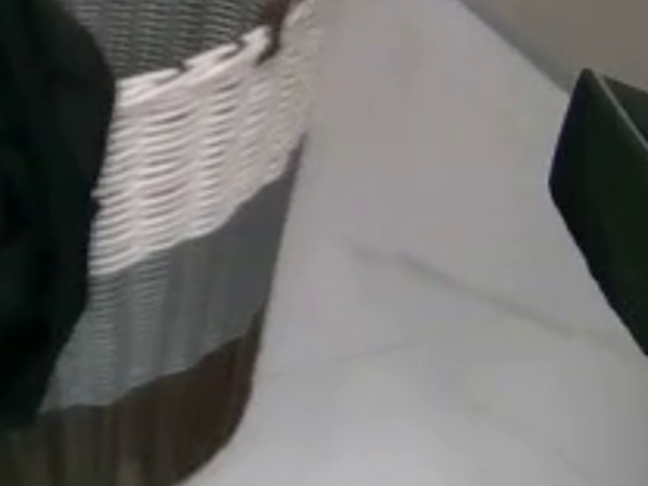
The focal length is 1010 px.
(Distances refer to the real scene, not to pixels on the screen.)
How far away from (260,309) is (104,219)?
258mm

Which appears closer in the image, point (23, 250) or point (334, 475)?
point (23, 250)

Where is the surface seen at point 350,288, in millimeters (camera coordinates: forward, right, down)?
(1080, 21, 45)

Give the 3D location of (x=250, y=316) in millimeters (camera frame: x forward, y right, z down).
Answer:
(790, -59, 55)

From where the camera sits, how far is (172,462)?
33.00 inches

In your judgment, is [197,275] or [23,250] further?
[197,275]

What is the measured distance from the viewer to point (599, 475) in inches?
39.26

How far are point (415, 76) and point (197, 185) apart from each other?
819 mm

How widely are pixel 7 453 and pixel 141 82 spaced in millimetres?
367

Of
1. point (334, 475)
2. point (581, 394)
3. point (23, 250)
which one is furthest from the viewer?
point (581, 394)

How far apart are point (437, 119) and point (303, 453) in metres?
0.53

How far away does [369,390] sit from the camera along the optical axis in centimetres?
99.9

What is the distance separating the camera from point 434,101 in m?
1.34

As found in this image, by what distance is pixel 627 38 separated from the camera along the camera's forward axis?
1336 mm

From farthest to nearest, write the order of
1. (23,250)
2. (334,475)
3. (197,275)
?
1. (334,475)
2. (197,275)
3. (23,250)

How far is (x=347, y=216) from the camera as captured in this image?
45.39 inches

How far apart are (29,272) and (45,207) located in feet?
0.13

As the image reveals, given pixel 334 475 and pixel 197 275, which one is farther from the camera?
pixel 334 475

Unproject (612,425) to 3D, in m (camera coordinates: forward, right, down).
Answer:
(1.039, 0.259, 0.166)

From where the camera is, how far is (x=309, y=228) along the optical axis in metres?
1.12

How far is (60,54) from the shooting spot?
1.474 feet

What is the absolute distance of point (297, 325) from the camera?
1.03 meters

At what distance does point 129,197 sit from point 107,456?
0.29 meters
